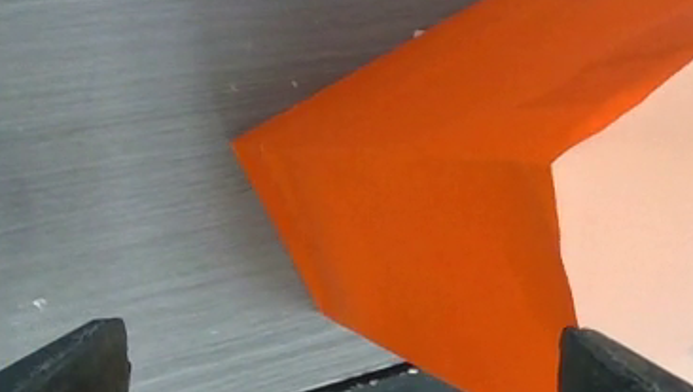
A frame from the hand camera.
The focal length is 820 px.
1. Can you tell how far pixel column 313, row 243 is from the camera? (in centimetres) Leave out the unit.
39.9
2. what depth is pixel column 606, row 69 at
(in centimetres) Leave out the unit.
24.6
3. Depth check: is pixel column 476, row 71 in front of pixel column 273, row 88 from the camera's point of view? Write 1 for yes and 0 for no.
1
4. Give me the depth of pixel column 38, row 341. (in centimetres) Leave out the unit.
40.3
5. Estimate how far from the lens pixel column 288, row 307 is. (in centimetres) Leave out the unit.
46.0
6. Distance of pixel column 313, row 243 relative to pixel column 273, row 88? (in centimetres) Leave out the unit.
9.7
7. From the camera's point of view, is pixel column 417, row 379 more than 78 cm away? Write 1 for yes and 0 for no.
0
